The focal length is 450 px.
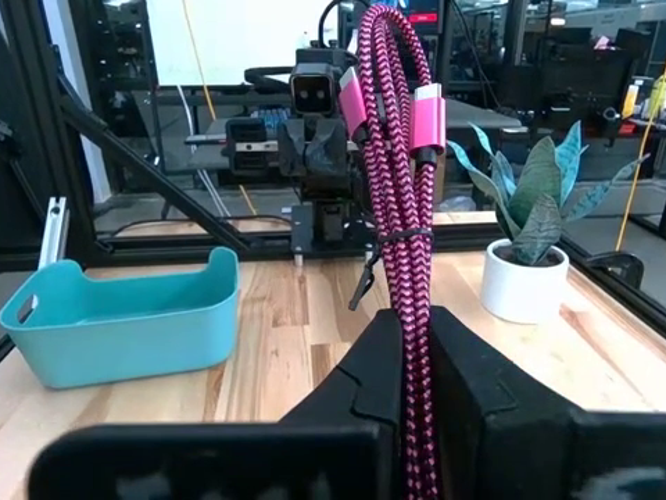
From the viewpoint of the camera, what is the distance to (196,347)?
1.439 ft

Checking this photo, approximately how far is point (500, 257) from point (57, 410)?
1.600ft

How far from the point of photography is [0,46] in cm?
261.8

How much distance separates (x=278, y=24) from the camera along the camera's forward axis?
2719mm

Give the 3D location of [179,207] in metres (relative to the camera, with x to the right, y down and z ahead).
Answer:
(-0.213, -0.059, 0.648)

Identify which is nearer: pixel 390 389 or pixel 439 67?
pixel 390 389

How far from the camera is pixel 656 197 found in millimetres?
3447

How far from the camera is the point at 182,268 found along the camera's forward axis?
2.183 feet

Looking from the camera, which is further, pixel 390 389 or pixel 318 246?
pixel 318 246

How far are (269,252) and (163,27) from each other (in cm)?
259.8

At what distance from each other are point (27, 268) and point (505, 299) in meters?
0.66

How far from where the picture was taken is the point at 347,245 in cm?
68.4

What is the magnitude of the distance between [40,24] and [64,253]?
28.3cm

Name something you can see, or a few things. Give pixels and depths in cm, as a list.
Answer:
- pink plugs (428, 113): 10.7 cm

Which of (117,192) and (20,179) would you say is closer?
(20,179)

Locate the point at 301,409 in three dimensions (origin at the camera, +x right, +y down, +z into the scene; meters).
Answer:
(-0.004, 0.022, 0.062)

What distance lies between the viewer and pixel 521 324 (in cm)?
52.1

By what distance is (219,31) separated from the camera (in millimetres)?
2730
